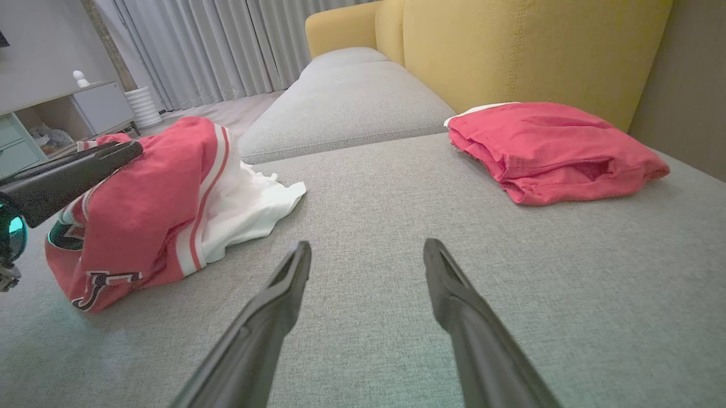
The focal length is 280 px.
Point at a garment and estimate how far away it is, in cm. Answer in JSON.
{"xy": [185, 203], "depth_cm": 20.4}
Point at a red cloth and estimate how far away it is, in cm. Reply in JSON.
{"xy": [558, 156], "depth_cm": 24.8}
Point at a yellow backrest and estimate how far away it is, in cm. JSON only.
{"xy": [563, 51], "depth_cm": 48.2}
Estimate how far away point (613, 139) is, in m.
0.258
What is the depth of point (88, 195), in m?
0.175
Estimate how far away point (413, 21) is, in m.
1.143
